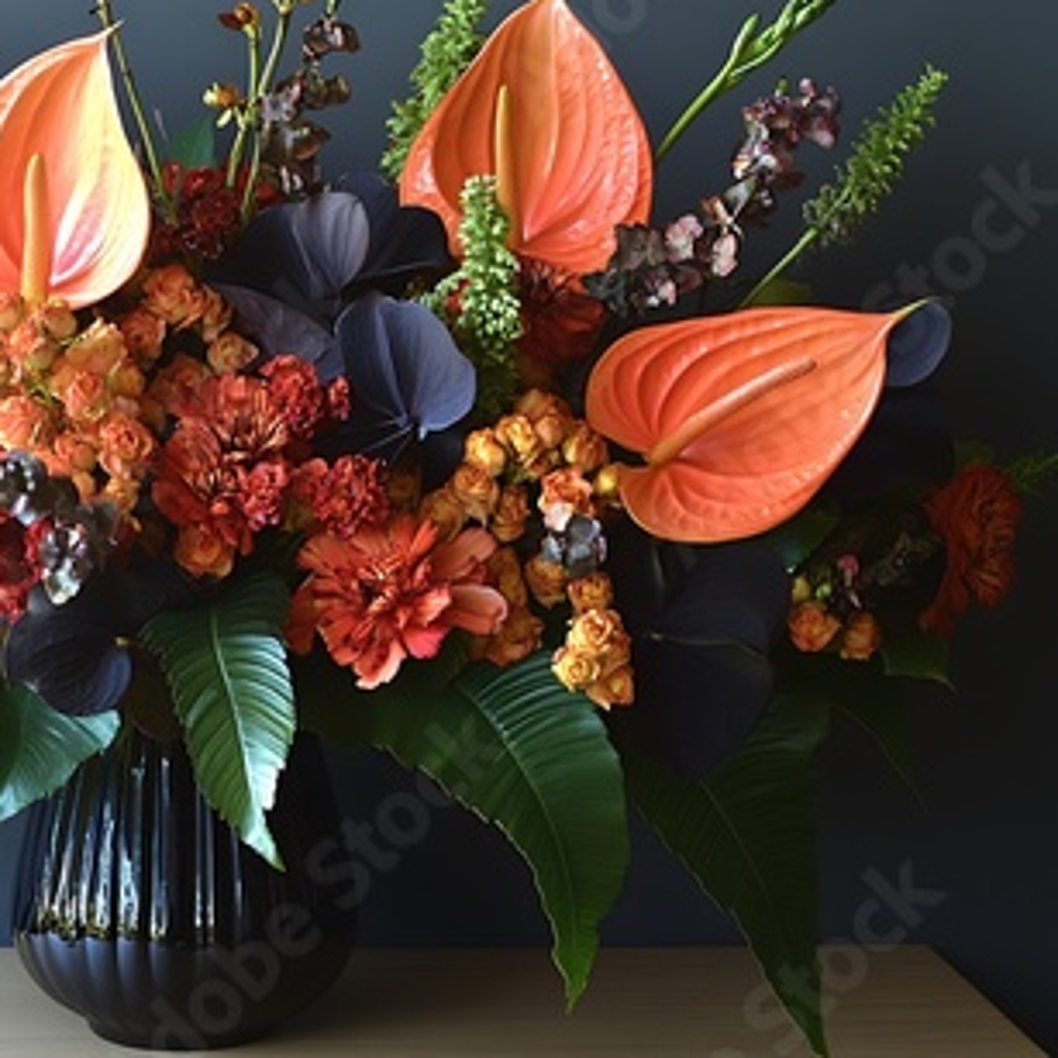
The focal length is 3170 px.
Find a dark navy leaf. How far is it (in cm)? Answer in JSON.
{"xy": [697, 642], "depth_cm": 151.9}
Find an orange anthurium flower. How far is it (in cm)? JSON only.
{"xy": [739, 415], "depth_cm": 152.8}
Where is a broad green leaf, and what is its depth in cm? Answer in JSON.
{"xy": [508, 777], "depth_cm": 148.9}
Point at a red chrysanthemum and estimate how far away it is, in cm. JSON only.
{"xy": [394, 594], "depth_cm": 149.5}
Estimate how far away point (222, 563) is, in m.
1.514
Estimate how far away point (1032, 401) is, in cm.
192.9
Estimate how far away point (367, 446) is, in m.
1.540
